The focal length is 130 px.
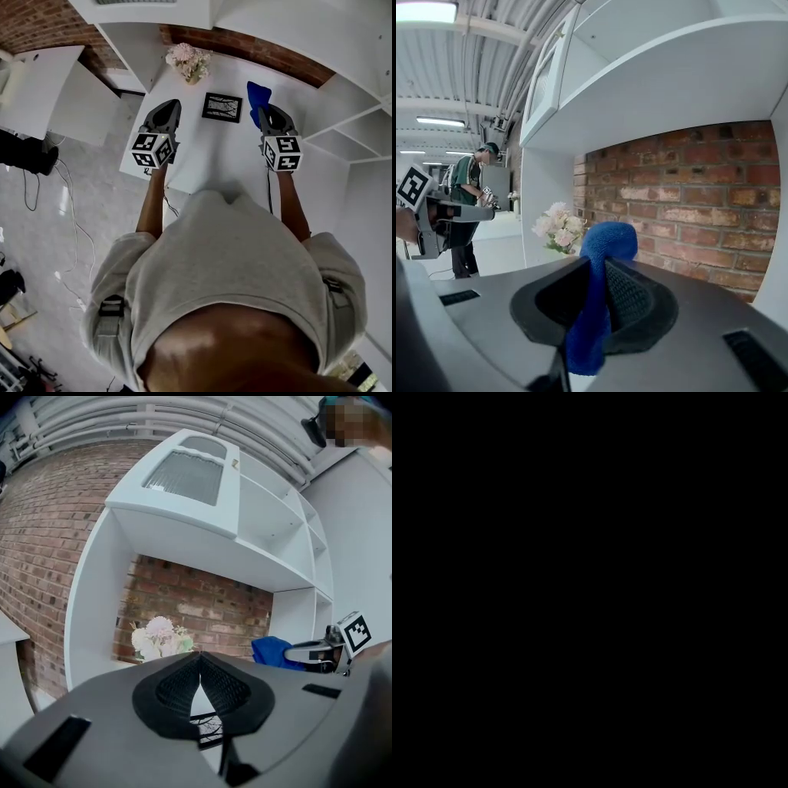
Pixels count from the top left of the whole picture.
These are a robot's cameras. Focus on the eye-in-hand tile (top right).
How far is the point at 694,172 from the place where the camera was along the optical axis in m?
0.31

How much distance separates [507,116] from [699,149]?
2.89 meters

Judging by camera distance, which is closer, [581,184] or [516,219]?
[581,184]

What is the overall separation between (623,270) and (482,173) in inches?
103.70

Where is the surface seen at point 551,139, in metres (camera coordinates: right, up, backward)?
(-0.135, 0.188, -0.404)

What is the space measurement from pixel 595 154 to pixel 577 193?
0.767 ft

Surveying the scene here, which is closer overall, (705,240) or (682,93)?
(682,93)

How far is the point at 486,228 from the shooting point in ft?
3.20

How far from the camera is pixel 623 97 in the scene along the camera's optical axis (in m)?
0.20

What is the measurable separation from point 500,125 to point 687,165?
3.42 m

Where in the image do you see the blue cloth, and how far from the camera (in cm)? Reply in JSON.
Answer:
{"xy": [598, 308], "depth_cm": 9.4}

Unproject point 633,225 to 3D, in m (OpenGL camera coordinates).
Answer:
(0.155, -0.109, -0.459)

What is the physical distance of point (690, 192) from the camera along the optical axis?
318 millimetres

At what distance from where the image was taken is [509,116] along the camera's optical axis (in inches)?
77.74

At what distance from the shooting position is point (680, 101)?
0.17 metres

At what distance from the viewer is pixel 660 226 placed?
0.38 metres

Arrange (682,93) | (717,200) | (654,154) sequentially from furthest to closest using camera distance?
(654,154)
(717,200)
(682,93)

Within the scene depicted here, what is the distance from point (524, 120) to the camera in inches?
16.64
